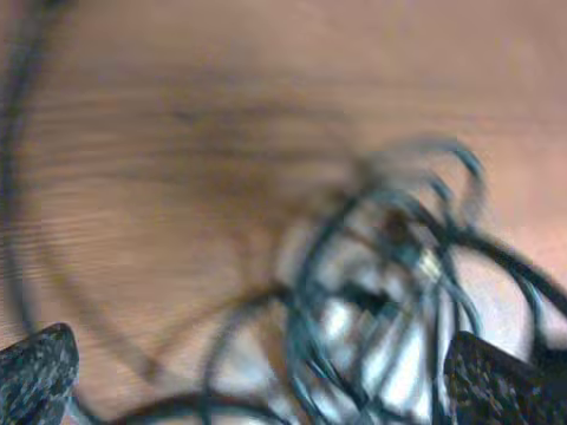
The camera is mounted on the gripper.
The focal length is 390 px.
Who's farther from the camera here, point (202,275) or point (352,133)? Point (352,133).
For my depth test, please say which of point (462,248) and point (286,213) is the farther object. Point (462,248).
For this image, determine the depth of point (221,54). 18.1 cm.
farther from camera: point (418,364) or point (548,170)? Point (548,170).
